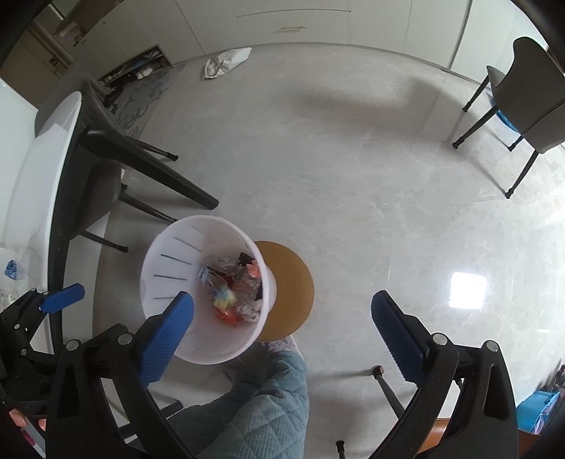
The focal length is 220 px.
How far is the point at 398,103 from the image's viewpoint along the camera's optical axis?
2.962 feet

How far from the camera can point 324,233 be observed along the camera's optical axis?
816 mm

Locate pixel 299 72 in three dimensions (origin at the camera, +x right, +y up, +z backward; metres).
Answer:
(0.108, 0.989, -1.061)

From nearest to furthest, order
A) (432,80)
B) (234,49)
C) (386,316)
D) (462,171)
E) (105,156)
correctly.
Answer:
1. (386,316)
2. (105,156)
3. (462,171)
4. (432,80)
5. (234,49)

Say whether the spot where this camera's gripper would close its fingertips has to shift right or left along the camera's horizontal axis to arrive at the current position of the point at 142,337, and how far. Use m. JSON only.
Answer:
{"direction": "left", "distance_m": 0.056}

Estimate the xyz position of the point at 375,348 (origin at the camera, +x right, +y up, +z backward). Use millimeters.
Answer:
(350, -429, -683)

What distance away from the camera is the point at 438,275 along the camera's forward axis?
2.284 ft

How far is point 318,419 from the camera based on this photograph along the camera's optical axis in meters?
0.64

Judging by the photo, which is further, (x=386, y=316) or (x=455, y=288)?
(x=455, y=288)

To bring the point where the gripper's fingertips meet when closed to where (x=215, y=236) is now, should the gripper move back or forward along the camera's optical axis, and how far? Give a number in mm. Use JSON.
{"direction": "forward", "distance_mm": 275}

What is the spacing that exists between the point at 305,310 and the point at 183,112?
4.434 ft

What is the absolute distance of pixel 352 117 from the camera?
0.92m

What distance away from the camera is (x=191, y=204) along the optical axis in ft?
3.12

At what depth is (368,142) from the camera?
2.868 feet

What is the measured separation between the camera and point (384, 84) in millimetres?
945

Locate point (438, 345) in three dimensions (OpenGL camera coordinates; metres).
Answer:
(0.059, -0.042, -0.058)

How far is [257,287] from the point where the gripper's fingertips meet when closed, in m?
0.34

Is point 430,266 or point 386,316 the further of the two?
point 430,266

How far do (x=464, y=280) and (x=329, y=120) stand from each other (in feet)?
3.17

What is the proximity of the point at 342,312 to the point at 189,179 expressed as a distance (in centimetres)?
91.2

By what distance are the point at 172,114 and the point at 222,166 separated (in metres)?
0.68

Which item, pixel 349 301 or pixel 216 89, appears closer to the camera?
pixel 349 301

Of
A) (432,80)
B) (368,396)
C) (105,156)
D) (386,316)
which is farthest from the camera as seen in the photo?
(432,80)

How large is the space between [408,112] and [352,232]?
75.9 cm

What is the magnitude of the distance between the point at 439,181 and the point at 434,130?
324 mm

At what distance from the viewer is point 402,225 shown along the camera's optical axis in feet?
2.52

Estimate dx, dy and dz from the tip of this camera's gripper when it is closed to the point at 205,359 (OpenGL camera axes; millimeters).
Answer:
(-122, -162, -159)
